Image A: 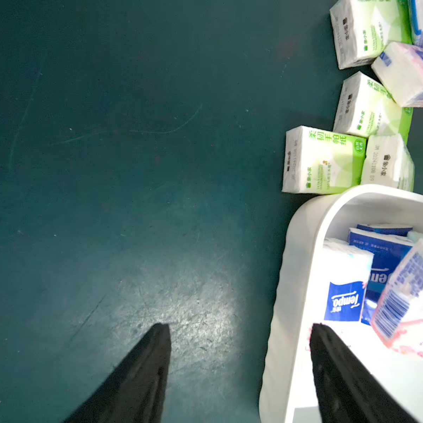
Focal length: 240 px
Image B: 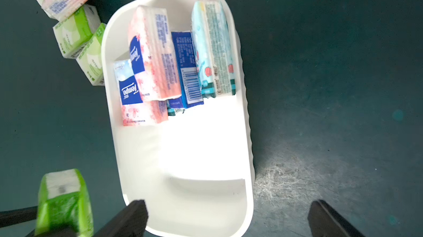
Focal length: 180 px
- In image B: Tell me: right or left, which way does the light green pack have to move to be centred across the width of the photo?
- Right.
